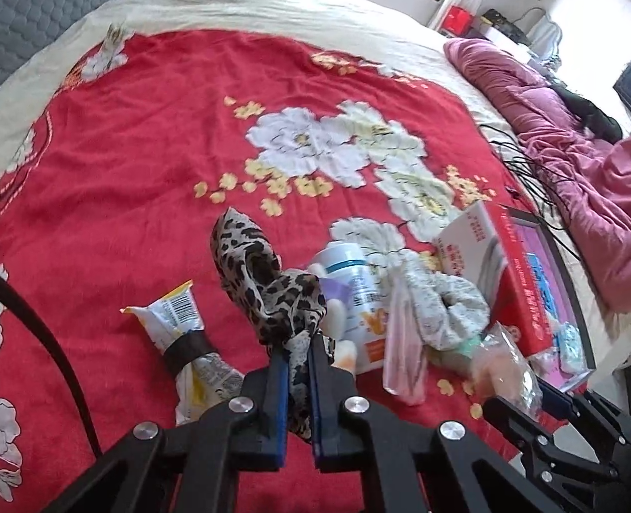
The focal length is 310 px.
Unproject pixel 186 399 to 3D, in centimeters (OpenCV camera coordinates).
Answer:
(-8.4, 9.4, 17.5)

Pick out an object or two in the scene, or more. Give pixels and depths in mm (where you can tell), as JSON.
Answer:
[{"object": "red bedspread", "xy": [128, 155], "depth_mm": 285}, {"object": "leopard-print scrunchie", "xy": [253, 276], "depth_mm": 119}, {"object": "pink quilt", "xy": [604, 185]}, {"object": "yellow snack packet", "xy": [183, 331], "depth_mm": 197}]

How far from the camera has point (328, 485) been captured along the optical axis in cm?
18.0

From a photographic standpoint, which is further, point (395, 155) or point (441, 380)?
point (395, 155)

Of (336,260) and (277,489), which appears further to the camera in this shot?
(336,260)

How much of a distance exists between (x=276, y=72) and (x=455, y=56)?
888mm

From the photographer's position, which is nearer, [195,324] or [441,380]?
[195,324]

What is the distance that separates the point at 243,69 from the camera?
441 millimetres

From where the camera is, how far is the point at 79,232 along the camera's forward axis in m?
0.226

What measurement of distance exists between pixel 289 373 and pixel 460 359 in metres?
0.226

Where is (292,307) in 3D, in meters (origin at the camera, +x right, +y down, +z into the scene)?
(-0.009, 0.019, 0.117)

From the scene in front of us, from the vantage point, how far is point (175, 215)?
271 millimetres

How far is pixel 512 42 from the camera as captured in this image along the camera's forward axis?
1860mm

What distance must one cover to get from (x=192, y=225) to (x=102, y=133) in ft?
0.628

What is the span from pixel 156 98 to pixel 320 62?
0.325m

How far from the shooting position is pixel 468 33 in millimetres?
2233

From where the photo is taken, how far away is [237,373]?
0.190 m

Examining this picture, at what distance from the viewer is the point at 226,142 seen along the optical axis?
0.345 meters
